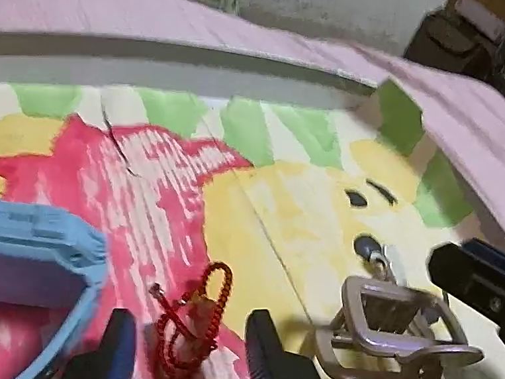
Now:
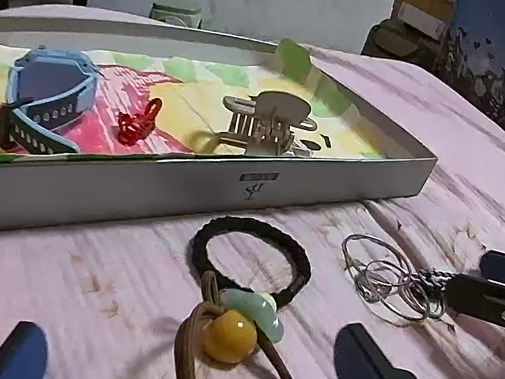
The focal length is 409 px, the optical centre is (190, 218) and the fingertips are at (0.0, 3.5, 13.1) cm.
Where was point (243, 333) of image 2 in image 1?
out of view
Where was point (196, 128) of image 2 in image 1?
[284, 309]
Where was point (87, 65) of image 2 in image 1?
[81, 246]
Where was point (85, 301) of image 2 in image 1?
out of view
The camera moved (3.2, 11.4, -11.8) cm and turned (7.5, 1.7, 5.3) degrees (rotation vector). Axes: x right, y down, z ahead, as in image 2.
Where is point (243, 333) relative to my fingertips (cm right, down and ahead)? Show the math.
In image 1: out of view, so can't triangulate
Depth by eye ≈ 12.3 cm
Right of the camera ≈ 1.7 cm
Down from the camera ≈ 3.6 cm
Offset = (right, down, depth) − fingertips = (1.7, 3.6, 12.3) − (0.0, 3.5, 13.1) = (1.7, 0.1, -0.8) cm
Between the fingers? yes
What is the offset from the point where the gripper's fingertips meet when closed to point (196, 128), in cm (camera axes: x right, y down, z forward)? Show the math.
In image 1: (284, 309)
Lens distortion: small
Corrected for the turn = (284, 309) rotated by (-7.5, -1.7, -5.3) degrees = (285, 357)
Parallax in y = 357 − 128 = 229 px
Pixels from centre = 357 − 218 = 139 px
Depth = (focal length × move down − pixels from centre × move ahead) / parallax = (409 × 11.4 − 139 × (-11.8)) / 229 = (4662.6 − (-1640.2)) / 229 = 6302.8 / 229 = 27.5 cm
Right of the camera = (x − centre x) × depth / focal length = (196 − 190) × 27.5 / 409 = 0.4 cm
Down from the camera = (y − centre y) × depth / focal length = (128 − 218) × 27.5 / 409 = -6.1 cm
Offset = (right, down, depth) − fingertips = (0.4, -6.1, 27.5) − (0.0, 3.5, 13.1) = (0.4, -9.6, 14.4) cm
Between the fingers? no
